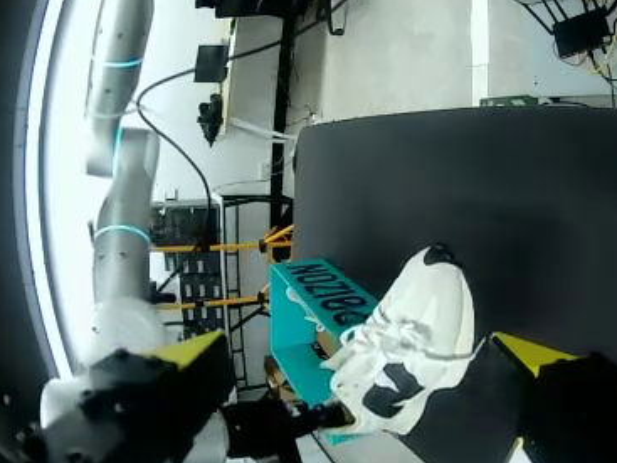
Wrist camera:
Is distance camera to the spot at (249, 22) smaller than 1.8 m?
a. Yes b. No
b
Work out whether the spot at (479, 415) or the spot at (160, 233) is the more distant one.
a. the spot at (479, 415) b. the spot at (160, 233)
b
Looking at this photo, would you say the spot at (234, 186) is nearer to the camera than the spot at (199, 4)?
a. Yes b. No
b
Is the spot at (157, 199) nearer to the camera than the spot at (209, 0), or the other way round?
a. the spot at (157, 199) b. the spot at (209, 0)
b
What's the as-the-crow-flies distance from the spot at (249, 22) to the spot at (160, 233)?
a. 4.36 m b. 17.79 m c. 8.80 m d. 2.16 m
d
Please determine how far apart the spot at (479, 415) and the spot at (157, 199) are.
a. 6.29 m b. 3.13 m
b
